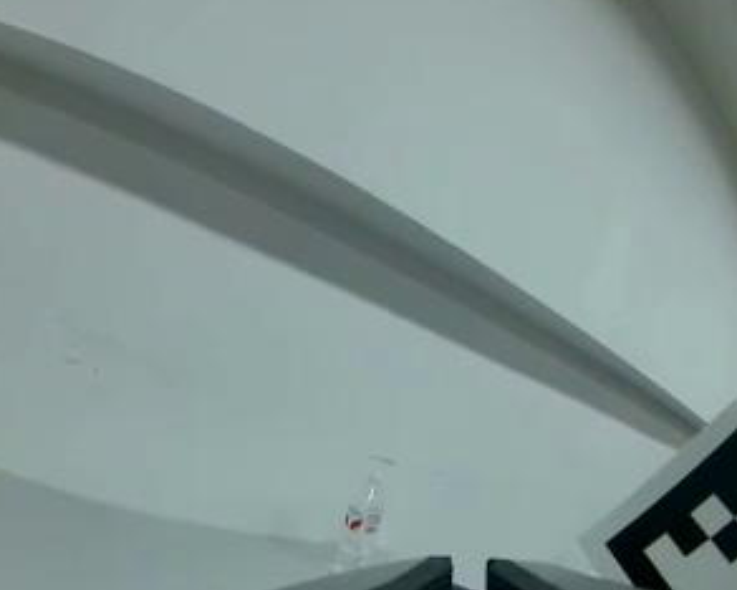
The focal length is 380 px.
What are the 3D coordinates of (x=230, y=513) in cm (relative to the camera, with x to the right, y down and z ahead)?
(-31.4, 44.2, 73.1)

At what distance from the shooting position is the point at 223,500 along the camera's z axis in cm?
73.1

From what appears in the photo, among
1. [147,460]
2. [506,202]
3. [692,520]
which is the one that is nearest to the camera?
[692,520]

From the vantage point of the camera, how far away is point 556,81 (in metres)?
0.977

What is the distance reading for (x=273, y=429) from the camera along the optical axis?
788mm

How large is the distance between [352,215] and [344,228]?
0.034 m

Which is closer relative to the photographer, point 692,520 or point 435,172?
point 692,520

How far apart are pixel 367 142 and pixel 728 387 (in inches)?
79.70

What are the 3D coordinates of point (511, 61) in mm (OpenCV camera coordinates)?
(335, -631, 919)

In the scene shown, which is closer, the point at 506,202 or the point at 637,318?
the point at 506,202

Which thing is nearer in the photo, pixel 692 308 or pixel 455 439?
pixel 455 439

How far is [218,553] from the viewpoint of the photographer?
0.621 m

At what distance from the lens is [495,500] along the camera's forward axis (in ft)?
3.147

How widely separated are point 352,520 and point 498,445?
20.07 inches

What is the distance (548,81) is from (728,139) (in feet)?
5.073

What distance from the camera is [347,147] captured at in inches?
29.34

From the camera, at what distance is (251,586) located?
0.545 m

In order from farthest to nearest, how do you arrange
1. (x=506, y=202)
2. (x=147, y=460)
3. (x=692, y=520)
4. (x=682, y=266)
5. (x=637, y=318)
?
(x=682, y=266) → (x=637, y=318) → (x=506, y=202) → (x=147, y=460) → (x=692, y=520)

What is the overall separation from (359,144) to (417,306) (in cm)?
39.2

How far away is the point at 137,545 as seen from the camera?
55.7 centimetres

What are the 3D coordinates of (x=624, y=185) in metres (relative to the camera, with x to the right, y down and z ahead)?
(0.795, -0.397, 1.063)

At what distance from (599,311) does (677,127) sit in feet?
3.377

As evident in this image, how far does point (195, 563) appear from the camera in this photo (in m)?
0.564
